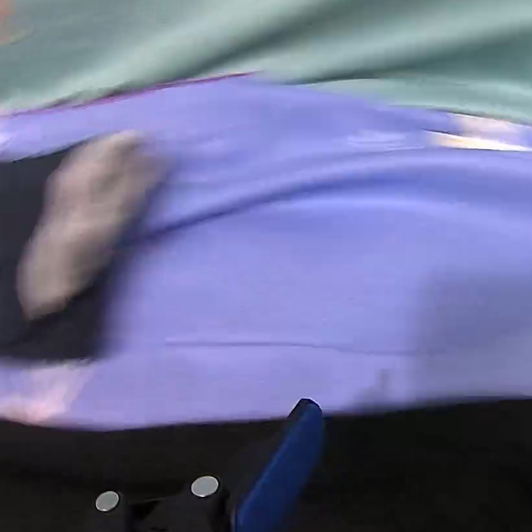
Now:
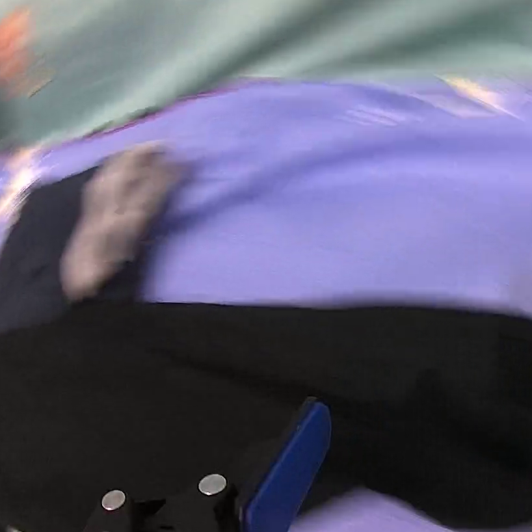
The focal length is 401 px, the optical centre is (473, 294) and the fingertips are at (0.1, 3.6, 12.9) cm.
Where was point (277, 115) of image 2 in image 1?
[271, 120]
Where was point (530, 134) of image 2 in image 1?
out of view
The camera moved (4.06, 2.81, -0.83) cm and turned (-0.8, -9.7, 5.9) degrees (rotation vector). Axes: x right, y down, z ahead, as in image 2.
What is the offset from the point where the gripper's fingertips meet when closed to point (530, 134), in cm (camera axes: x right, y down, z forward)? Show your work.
In image 1: out of view, so can't triangulate
Depth ≈ 24.6 cm
Right of the camera ≈ 3.7 cm
Down from the camera ≈ -10.4 cm
From the fingertips = (right, down, depth) − fingertips = (3.7, -10.4, 24.6) − (0.1, 3.6, 12.9) = (3.6, -14.0, 11.7) cm
Between the fingers? no
